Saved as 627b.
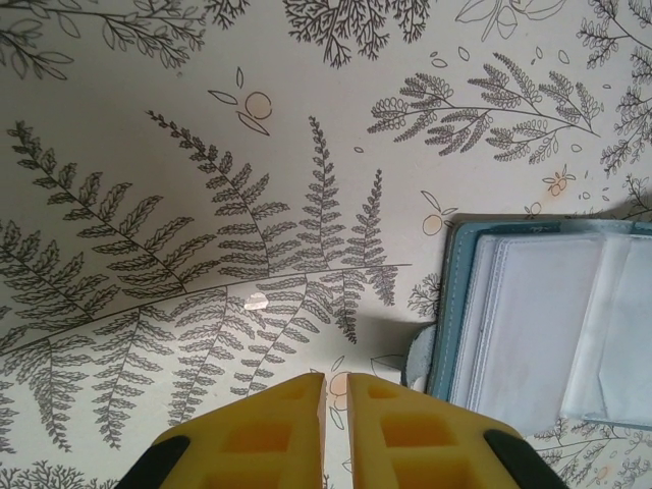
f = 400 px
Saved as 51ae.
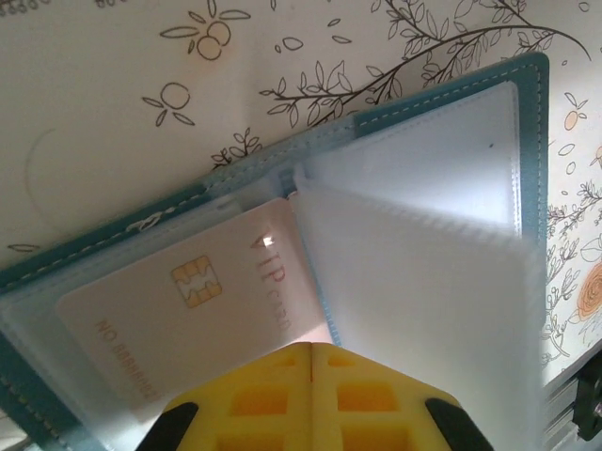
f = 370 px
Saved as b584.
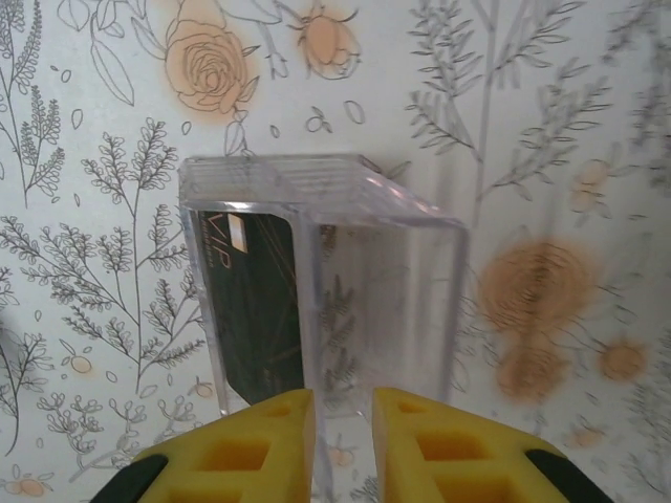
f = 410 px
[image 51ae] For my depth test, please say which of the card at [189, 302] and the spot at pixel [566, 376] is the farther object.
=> It's the spot at pixel [566, 376].
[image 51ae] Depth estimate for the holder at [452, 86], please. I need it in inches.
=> 4.5 in.
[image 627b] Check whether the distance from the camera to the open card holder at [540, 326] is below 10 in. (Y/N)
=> Y
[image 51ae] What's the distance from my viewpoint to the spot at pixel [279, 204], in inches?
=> Close to 3.7 in.
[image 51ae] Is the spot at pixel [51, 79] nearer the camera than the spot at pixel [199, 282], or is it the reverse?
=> The spot at pixel [51, 79] is closer to the camera.
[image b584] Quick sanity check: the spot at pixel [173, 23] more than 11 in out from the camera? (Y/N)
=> N
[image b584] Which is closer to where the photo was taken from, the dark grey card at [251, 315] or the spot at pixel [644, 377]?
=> The dark grey card at [251, 315] is closest.
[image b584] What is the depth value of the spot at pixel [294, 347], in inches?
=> About 4.7 in from the camera.
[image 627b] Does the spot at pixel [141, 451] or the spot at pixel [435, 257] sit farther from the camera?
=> That would be the spot at pixel [435, 257].
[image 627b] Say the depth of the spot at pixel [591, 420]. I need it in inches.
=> It's 7.9 in away.
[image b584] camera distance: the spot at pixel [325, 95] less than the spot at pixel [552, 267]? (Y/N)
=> Y
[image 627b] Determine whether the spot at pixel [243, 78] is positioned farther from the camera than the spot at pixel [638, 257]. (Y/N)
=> N
